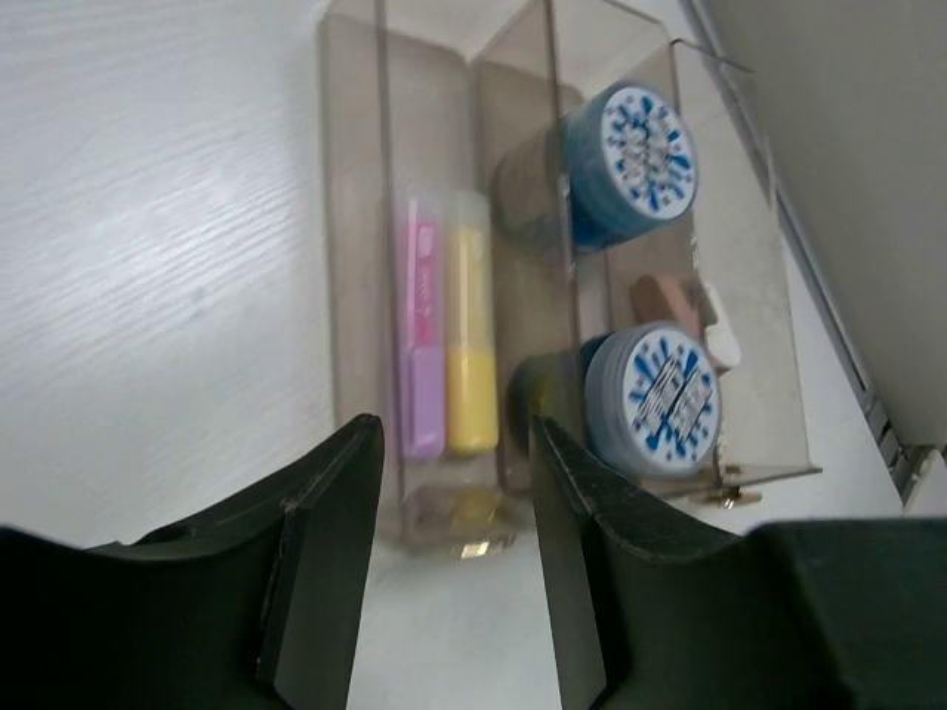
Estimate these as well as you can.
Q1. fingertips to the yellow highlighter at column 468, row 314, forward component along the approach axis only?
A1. 0.093 m

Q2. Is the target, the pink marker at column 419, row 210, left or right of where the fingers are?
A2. left

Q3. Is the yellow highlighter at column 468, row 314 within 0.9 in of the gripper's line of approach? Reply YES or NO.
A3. NO

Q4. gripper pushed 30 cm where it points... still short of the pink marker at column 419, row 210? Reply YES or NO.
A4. NO

